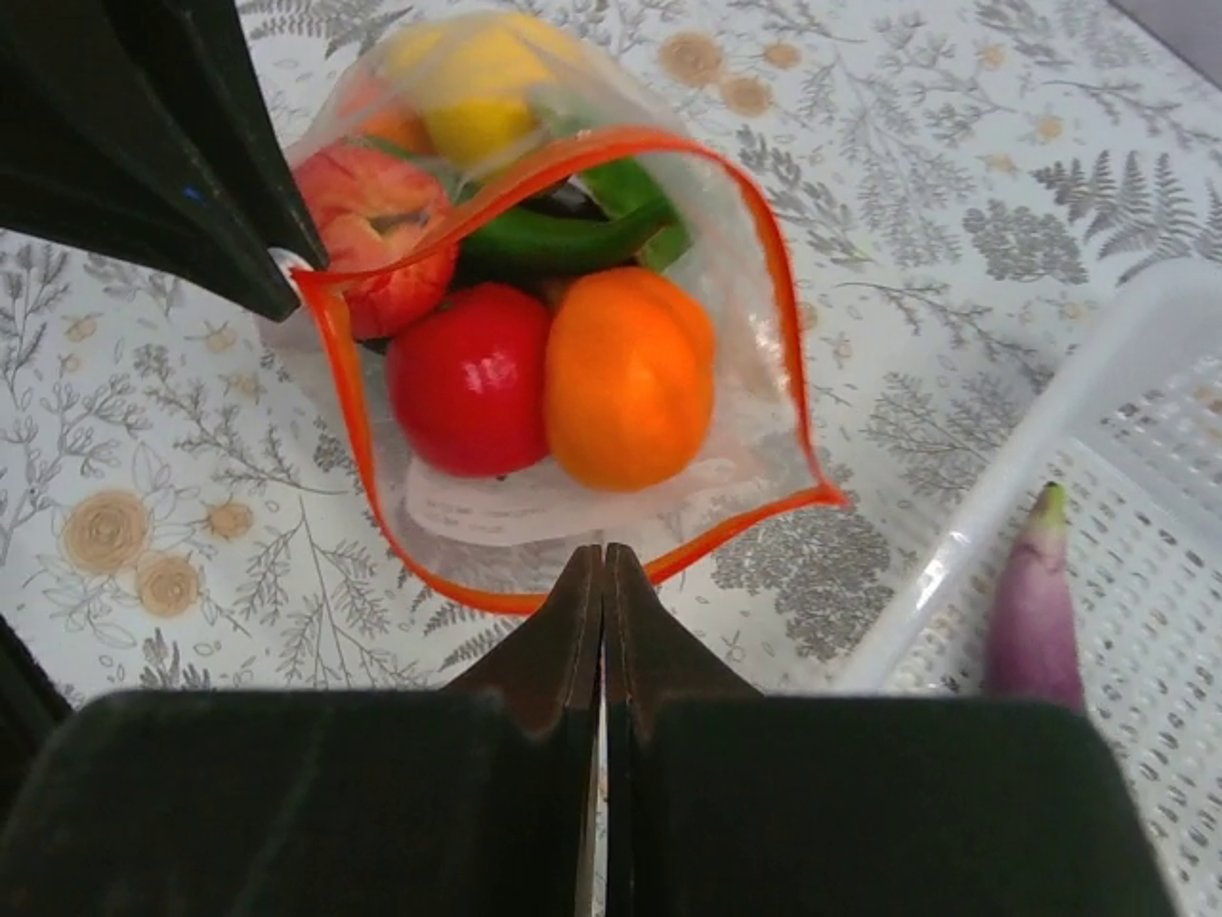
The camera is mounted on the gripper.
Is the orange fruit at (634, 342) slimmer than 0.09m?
yes
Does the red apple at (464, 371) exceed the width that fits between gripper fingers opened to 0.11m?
no
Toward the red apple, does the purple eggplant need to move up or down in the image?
up
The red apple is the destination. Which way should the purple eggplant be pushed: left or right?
left
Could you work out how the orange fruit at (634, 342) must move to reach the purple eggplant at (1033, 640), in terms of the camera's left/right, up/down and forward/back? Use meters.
0.183 to the right, 0.121 down, 0.081 forward
